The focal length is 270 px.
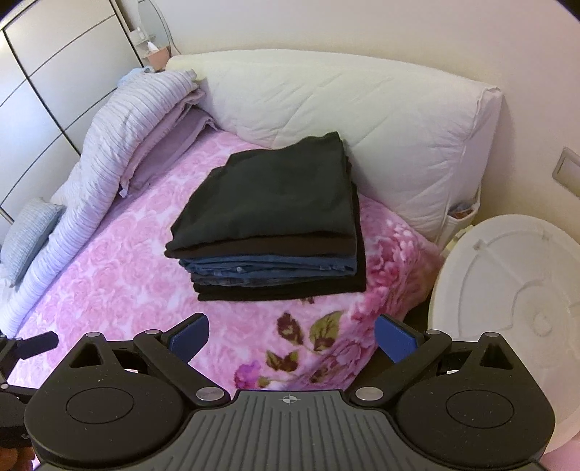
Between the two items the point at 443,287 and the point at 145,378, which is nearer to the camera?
the point at 145,378

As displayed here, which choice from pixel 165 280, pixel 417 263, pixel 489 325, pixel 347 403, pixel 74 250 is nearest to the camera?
pixel 347 403

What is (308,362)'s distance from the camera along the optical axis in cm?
43.5

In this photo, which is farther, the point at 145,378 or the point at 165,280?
the point at 165,280

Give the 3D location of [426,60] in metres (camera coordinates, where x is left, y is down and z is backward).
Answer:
(-0.313, -0.411, -0.409)

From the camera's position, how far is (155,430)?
4.1 centimetres

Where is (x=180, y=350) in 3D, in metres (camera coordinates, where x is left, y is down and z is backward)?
(0.039, 0.039, -0.093)

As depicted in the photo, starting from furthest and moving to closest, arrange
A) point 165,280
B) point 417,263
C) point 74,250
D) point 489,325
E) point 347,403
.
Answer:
point 74,250
point 165,280
point 417,263
point 489,325
point 347,403

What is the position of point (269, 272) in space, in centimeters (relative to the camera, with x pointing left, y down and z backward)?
(2.2, 3.8, -46.3)

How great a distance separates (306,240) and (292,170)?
0.144m

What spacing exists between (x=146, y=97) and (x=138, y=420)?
0.970 meters

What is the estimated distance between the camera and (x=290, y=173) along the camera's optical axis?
46.8 cm

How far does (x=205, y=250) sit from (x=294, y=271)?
0.156 m

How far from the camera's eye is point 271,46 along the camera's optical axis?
70.6 cm

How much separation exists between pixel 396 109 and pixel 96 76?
2.090 metres

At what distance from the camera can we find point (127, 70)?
4.757ft

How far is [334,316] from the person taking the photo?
0.459 metres

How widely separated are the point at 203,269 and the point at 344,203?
27.8cm

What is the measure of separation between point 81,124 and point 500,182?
236.1cm

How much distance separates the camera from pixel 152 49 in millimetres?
1174

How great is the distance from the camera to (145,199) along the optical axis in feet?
2.867

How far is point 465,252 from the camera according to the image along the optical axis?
1.386ft

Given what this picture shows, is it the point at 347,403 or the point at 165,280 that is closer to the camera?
the point at 347,403
